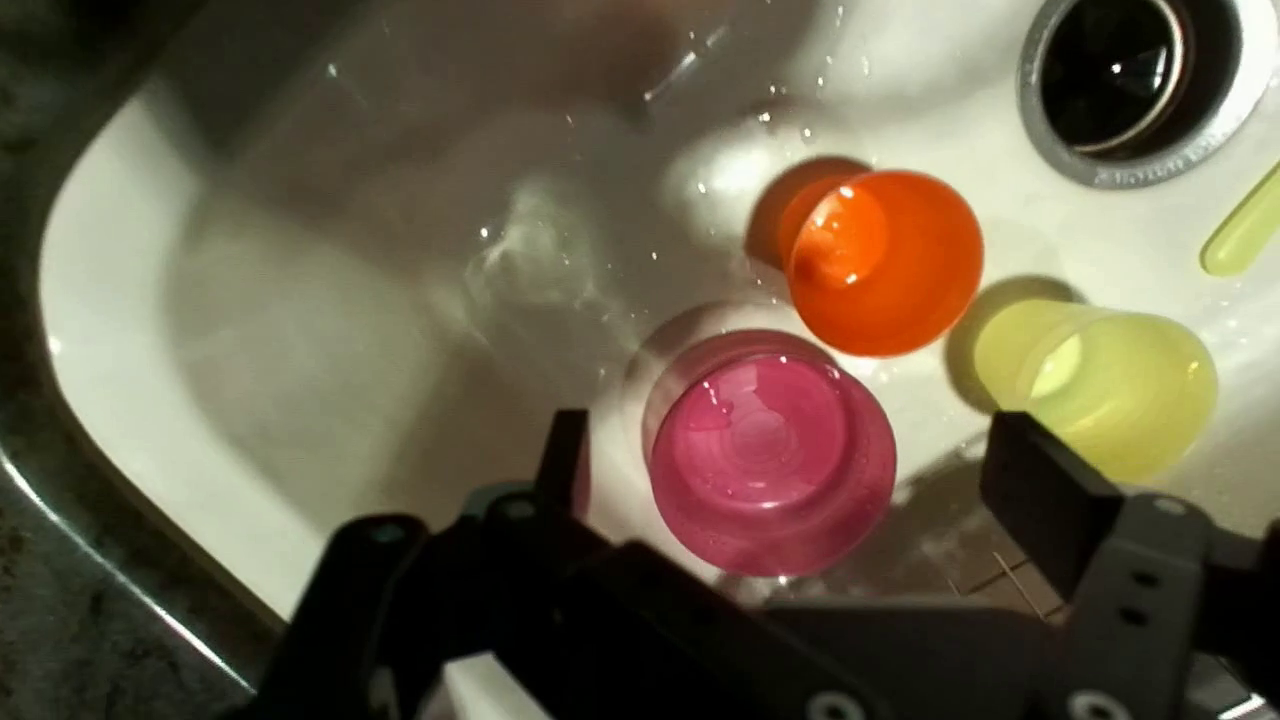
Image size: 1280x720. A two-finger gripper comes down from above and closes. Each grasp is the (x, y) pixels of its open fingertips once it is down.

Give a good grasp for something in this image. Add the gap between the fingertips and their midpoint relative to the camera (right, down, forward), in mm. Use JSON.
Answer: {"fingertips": [[727, 469], [768, 588]], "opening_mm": 75, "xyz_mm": [56, 91, 397]}

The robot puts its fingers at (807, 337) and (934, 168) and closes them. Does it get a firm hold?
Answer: Yes

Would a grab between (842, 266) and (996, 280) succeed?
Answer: Yes

